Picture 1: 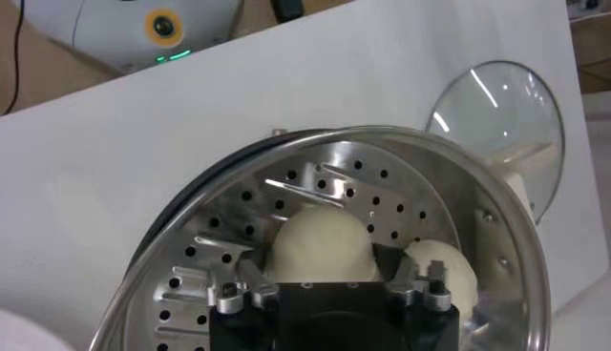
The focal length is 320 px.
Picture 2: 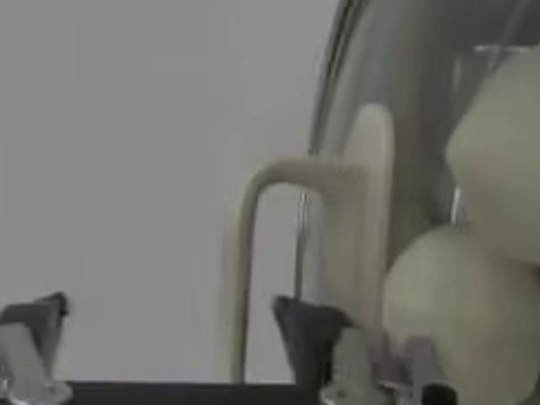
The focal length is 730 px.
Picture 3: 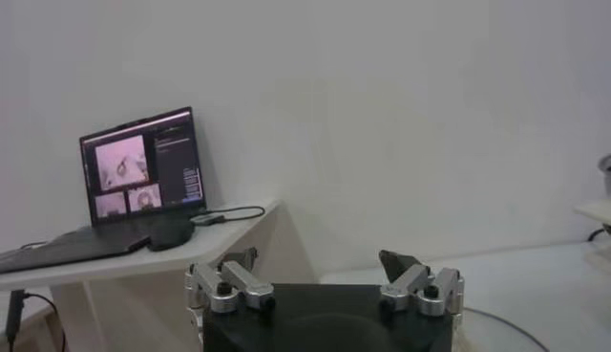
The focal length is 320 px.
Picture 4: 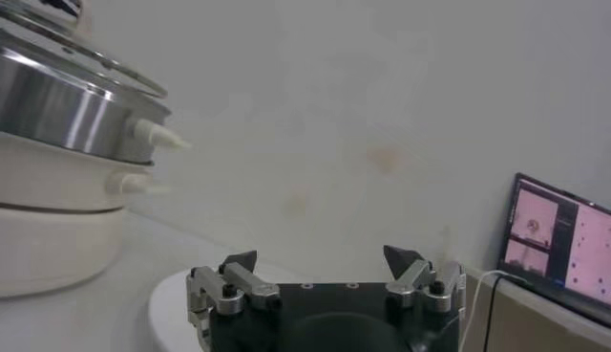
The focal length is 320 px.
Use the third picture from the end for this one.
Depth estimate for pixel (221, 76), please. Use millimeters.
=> Around 564 mm.
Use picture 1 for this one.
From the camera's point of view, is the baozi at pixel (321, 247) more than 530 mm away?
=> No.
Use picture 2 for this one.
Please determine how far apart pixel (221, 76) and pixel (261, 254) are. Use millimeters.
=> Roughly 142 mm.
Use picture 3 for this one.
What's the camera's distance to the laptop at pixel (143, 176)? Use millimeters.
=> 806 mm.
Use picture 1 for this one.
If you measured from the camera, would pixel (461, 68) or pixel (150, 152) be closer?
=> Closer: pixel (150, 152)
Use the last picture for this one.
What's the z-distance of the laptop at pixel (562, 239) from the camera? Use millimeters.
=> Close to 776 mm.
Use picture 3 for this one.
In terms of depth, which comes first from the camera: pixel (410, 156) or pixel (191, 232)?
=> That's pixel (191, 232).
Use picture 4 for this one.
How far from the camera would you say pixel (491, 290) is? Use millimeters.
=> 584 mm or so.
